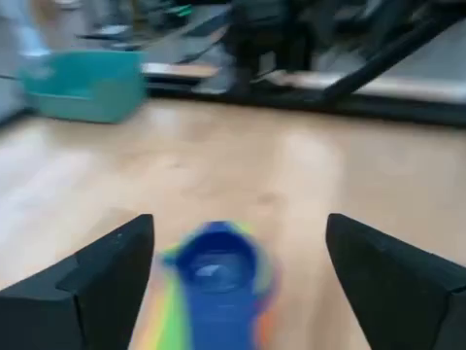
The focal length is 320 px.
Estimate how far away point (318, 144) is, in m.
0.439
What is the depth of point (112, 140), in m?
0.491
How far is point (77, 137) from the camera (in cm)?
50.5
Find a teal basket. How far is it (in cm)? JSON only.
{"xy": [65, 84], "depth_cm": 61.8}
